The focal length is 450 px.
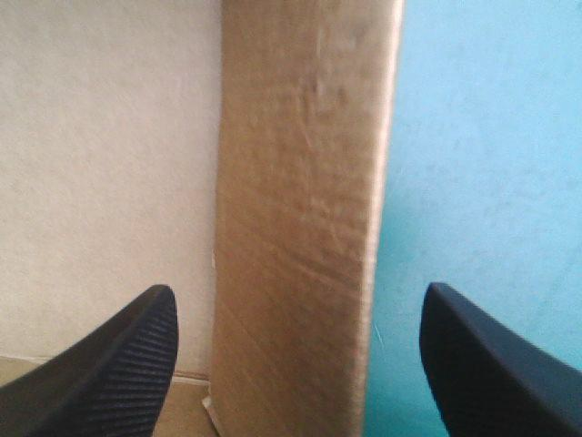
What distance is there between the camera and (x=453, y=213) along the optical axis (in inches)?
7.82

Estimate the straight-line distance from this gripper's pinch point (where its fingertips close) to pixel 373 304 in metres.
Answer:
0.094

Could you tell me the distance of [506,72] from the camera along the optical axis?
18.8cm

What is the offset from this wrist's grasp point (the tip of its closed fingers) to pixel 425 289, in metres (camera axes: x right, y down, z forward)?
(0.060, 0.009, 0.082)

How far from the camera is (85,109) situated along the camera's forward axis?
0.203 m

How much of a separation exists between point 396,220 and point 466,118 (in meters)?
0.052

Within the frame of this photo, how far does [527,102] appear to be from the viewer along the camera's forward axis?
7.46 inches

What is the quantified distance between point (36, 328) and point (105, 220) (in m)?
0.064

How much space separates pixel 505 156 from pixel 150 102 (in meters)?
0.156

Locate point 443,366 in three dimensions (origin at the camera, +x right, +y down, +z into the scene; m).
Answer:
(0.036, 0.039, 0.105)

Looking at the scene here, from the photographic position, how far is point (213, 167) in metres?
0.201

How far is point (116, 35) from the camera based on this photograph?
0.648 feet

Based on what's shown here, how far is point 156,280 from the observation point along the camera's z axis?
0.211 meters

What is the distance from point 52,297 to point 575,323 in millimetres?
240

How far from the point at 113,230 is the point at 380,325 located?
0.131 m

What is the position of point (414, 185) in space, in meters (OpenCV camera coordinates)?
(0.055, -0.005, 0.198)

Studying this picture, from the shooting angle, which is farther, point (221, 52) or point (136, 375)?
point (221, 52)

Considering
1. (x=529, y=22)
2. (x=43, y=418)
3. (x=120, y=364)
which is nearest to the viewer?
(x=43, y=418)

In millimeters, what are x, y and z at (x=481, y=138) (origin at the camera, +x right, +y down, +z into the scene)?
(82, -25, 193)

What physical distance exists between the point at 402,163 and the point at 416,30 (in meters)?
0.055

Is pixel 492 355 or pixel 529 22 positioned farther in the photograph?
pixel 529 22

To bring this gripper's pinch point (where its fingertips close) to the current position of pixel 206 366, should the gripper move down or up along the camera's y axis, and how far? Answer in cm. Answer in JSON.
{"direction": "down", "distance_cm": 4.8}

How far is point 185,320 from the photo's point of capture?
21.2 cm

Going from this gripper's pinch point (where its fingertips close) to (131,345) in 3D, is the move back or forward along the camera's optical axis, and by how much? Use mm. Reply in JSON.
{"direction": "back", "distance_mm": 30}

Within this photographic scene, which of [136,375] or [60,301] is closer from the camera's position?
[136,375]

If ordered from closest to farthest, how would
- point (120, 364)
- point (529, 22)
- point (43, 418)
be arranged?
1. point (43, 418)
2. point (120, 364)
3. point (529, 22)

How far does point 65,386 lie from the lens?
0.241 ft
